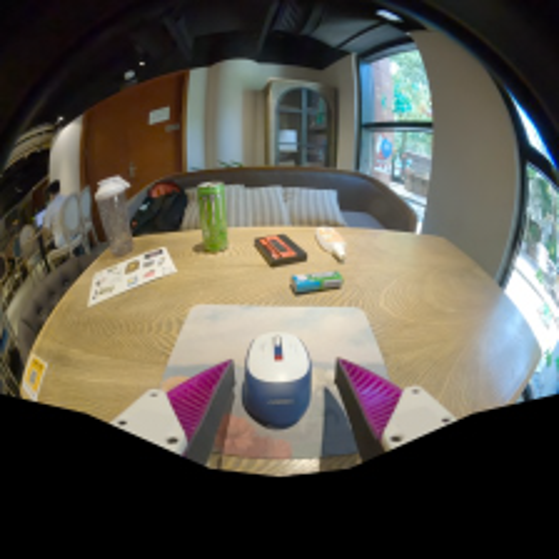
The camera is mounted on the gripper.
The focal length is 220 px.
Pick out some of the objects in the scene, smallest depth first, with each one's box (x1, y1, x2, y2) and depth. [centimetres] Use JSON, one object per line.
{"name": "white and blue computer mouse", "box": [242, 332, 312, 429], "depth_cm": 18.6}
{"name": "mouse pad", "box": [162, 304, 387, 459], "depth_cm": 27.3}
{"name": "blue and green pack", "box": [292, 272, 344, 294], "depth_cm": 35.6}
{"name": "clear plastic cup", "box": [95, 177, 132, 257], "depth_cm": 39.0}
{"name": "green can", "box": [197, 182, 227, 252], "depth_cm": 41.0}
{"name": "sticker sheet", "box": [87, 247, 177, 307], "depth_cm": 43.0}
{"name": "black and red cassette tape", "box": [255, 235, 307, 267], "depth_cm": 45.4}
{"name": "black backpack", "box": [130, 182, 187, 237], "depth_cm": 119.3}
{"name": "striped pillow", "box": [245, 185, 292, 227], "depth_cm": 122.6}
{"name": "striped pillow", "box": [182, 185, 252, 230], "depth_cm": 123.6}
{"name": "striped pillow", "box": [284, 187, 347, 227], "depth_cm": 125.4}
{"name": "glass door cabinet", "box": [267, 80, 337, 167], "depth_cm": 209.6}

